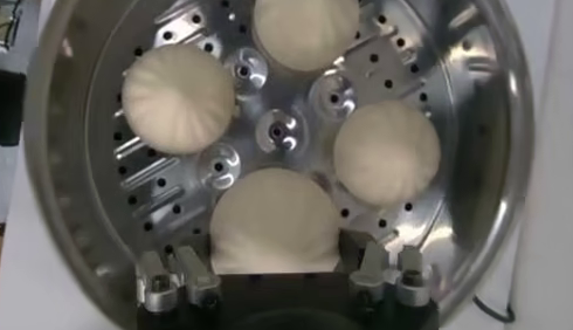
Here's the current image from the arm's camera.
depth of the surface at <542, 183>
The depth is 48.3 cm.
From the camera, how far is the surface at <221, 157>?
That's 29.1 cm.
Checking: how far is the surface at <178, 91> from my camera right now?
Around 24.2 cm.
Need depth of the surface at <482, 125> from the camera.
Roughly 26.5 cm from the viewpoint.
Is the surface at <33, 252> nearer to the camera than the surface at <124, 117>, or the other way round?
Going with the surface at <124, 117>.
what is distance of the surface at <240, 169> to the camera
29.3 cm, roughly.
What's the 3D distance the surface at <124, 117> to the surface at <240, 169>?
Straight line: 9.5 cm.
Taking depth into account, what's the distance between the surface at <542, 183> and the surface at <221, 157>?
Somewhere around 40.9 cm.
